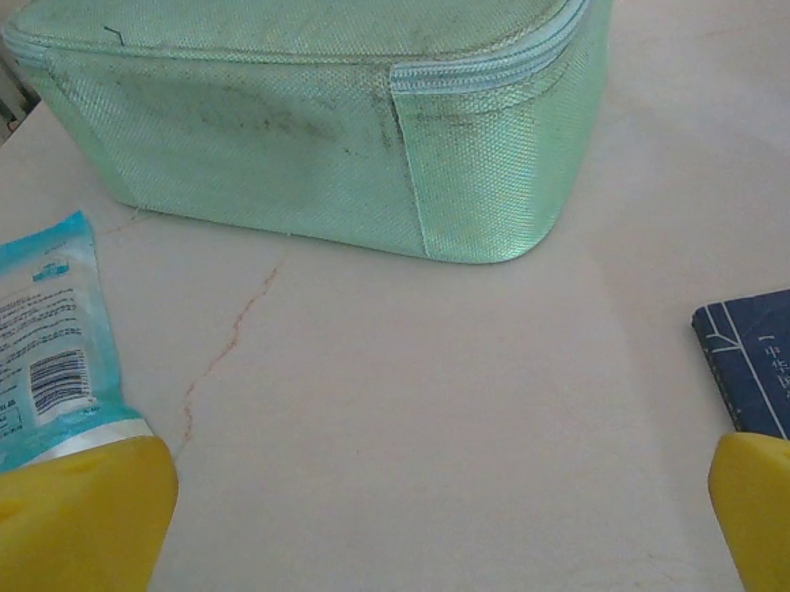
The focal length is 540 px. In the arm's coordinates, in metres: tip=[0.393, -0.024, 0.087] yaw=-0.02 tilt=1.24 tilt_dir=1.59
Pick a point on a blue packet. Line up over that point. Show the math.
Blue packet: pixel (44, 347)
Going straight down, the gripper lands at: (468, 581)
Gap right in the image ~ -0.163 m
Gap up in the image ~ 0.083 m
Image right, in the arm's axes = (cos(yaw), sin(yaw)) = (cos(-0.02), sin(-0.02)) = (1.000, -0.020)
Image up, in the arm's axes = (-sin(yaw), cos(yaw)) = (0.020, 1.000)
Move = gap right * image right + gap up * image up = -0.163 * (1.000, -0.020) + 0.083 * (0.020, 1.000) = (-0.161, 0.086) m
Target = tip + move = (0.393, -0.024) + (-0.161, 0.086) = (0.232, 0.062) m
Length of the move = sqrt((-0.161)**2 + 0.086**2) = 0.183 m
Lined up already (within 0.02 m)? 0.183 >= 0.02, so no
